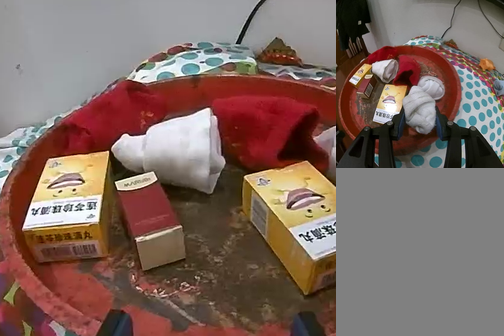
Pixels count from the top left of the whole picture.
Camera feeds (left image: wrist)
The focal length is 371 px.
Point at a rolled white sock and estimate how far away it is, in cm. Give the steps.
Pixel: (172, 156)
Endpoints: (159, 122), (179, 186)
Apparent size = sqrt((179 - 159)^2 + (186 - 122)^2) = 67 px
Physical size ≈ 4.9 cm
Distance = focal length * physical size / apparent size = 371 * 4.9 / 67 = 27.1 cm
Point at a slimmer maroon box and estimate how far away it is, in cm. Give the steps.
Pixel: (151, 222)
Endpoints: (127, 229), (174, 211)
Apparent size = sqrt((174 - 127)^2 + (229 - 211)^2) = 50 px
Physical size ≈ 2.9 cm
Distance = focal length * physical size / apparent size = 371 * 2.9 / 50 = 21.5 cm
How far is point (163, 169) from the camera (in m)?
0.256
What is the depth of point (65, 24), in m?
0.565
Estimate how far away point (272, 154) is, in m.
0.251
